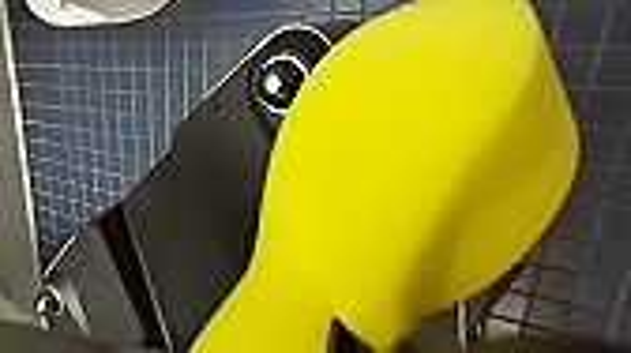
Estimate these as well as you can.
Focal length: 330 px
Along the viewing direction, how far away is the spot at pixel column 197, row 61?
It's roughly 67.4 cm from the lens.
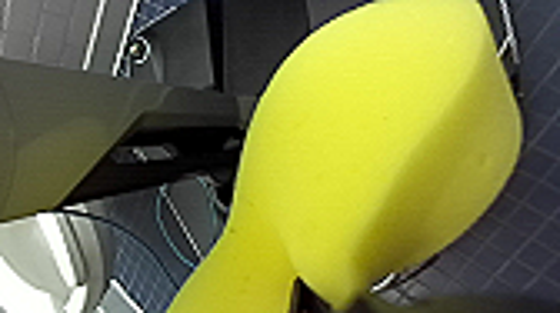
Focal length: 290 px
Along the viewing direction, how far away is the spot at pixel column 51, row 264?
It's roughly 70.5 cm from the lens.
